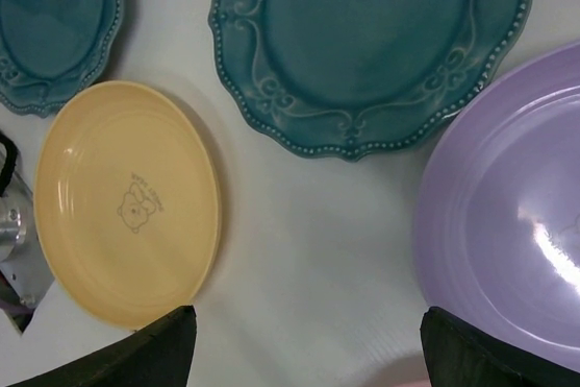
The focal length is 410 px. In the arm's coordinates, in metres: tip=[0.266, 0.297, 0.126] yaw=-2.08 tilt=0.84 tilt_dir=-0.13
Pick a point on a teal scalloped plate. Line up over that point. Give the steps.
Teal scalloped plate: at (346, 78)
Where the gripper would land: (390, 269)
Gap right in the image ≈ -0.028 m
Gap up in the image ≈ 0.125 m
Image right, in the arm's axes = (cos(yaw), sin(yaw)) = (cos(-2.08), sin(-2.08)) = (-0.487, -0.873)
Image up, in the arm's axes = (-sin(yaw), cos(yaw)) = (0.873, -0.487)
Move = gap right × image right + gap up × image up = -0.028 × (-0.487, -0.873) + 0.125 × (0.873, -0.487) = (0.123, -0.036) m
New position = tip + move = (0.266, 0.297) + (0.123, -0.036) = (0.389, 0.261) m
Distance to move = √(0.123² + (-0.036)²) = 0.128 m
Lined up before the move (within 0.02 m)? 0.128 ≥ 0.02, so no
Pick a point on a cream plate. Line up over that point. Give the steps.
Cream plate: at (128, 202)
Where the gripper would land: (390, 269)
Gap right in the image ≈ -0.225 m
Gap up in the image ≈ 0.051 m
Image right, in the arm's axes = (cos(yaw), sin(yaw)) = (cos(-2.08), sin(-2.08)) = (-0.487, -0.873)
Image up, in the arm's axes = (-sin(yaw), cos(yaw)) = (0.873, -0.487)
Move = gap right × image right + gap up × image up = -0.225 × (-0.487, -0.873) + 0.051 × (0.873, -0.487) = (0.154, 0.172) m
New position = tip + move = (0.266, 0.297) + (0.154, 0.172) = (0.420, 0.469) m
Distance to move = √(0.154² + 0.172²) = 0.231 m
Lined up before the move (within 0.02 m)? 0.231 ≥ 0.02, so no
